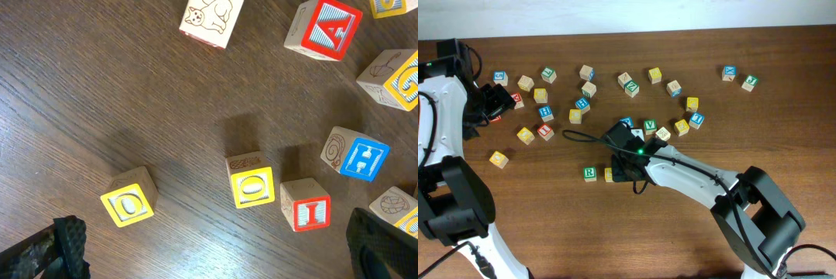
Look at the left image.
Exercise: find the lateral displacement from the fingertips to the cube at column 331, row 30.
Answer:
About 7.7 centimeters to the right, I think.
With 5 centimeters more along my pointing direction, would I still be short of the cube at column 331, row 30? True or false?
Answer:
True.
